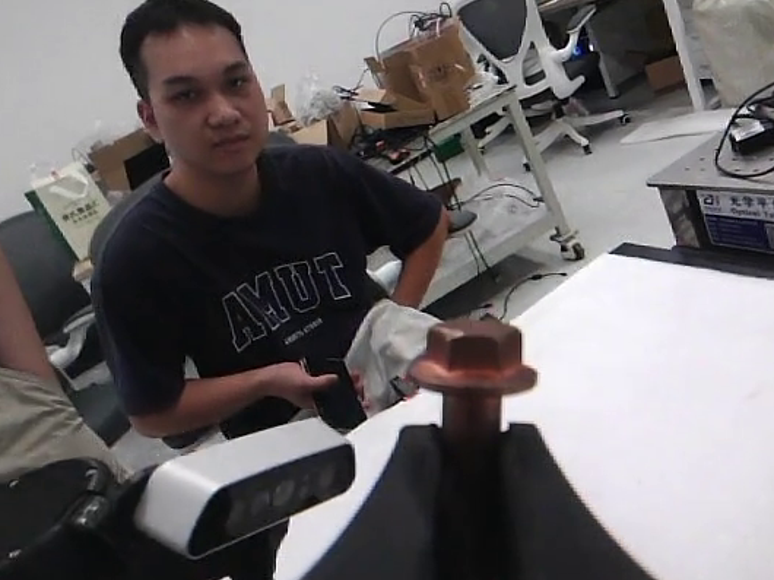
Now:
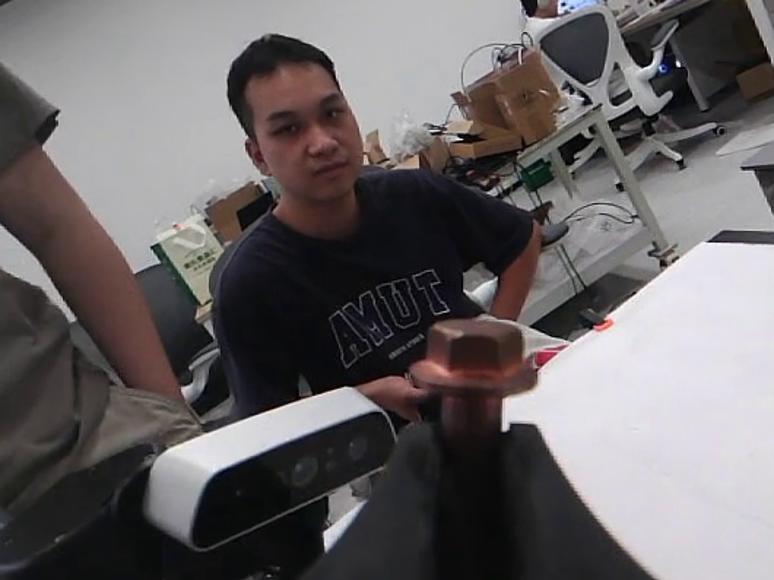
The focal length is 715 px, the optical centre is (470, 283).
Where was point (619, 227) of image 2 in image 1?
[525, 210]
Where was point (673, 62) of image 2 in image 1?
[587, 45]
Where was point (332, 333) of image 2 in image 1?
[224, 315]
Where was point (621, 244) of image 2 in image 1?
[525, 227]
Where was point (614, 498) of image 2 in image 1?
hidden
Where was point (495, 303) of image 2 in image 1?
[399, 287]
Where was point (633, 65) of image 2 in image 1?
[548, 45]
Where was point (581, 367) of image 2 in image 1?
hidden
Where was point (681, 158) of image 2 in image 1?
[587, 143]
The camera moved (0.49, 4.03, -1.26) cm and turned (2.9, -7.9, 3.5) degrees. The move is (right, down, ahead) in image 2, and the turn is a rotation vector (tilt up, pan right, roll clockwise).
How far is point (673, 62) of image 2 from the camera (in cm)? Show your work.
In image 1: (587, 45)
Lens distortion: small
Corrected for the turn = (587, 45) rotated by (-2.9, 7.9, -3.5) degrees = (674, 68)
Disparity in y = 68 - 62 = 6 px, too small to triangulate
Depth ≈ 351.9 cm
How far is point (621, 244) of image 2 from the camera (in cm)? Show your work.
In image 1: (525, 227)
Lens distortion: small
Corrected for the turn = (525, 227) rotated by (-2.9, 7.9, -3.5) degrees = (623, 256)
Disparity in y = 256 - 244 = 12 px
Pixels from centre = 256 - 283 = -27 px
Depth = (focal length · move down - pixels from centre · move ahead) / disparity = (715 · 4.03 - (-27) · (-1.26)) / 12 = (2881.45 - 34.02) / 12 = 2847.43 / 12 = 237.3 cm
